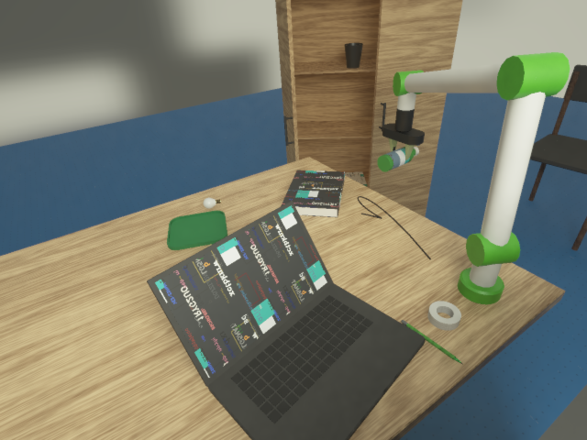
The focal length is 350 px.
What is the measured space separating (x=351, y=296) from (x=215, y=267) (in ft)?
0.973

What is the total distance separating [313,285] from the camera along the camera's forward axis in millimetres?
754

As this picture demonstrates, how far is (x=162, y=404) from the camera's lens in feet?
1.919

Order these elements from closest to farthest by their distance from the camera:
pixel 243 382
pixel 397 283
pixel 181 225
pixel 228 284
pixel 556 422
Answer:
pixel 556 422
pixel 243 382
pixel 228 284
pixel 397 283
pixel 181 225

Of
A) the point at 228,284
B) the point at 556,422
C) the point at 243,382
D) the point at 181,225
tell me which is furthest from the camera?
the point at 181,225

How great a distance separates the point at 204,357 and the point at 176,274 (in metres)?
0.149

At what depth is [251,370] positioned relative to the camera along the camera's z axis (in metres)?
0.613

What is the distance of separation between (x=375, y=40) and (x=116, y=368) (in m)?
1.787

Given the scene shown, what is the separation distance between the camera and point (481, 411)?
1241mm

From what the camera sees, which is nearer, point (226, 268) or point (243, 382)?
point (243, 382)

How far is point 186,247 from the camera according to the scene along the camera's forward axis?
94.2 cm

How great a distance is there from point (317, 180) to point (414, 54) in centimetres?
75.2

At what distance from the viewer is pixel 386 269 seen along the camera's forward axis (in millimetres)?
829

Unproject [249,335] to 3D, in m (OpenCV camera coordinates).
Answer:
(-0.081, 0.214, 0.654)

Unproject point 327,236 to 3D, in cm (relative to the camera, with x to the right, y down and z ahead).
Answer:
(9.3, 4.6, 95.2)

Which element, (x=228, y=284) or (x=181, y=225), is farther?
(x=181, y=225)

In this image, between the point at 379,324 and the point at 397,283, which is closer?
the point at 379,324

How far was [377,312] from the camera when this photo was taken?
708 mm

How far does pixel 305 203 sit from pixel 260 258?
1.288 ft

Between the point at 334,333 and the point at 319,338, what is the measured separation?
31 mm

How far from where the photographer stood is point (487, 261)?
667mm

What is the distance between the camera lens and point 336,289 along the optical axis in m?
0.769

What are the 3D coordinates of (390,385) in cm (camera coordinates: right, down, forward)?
(16.0, 27.4, 58.1)
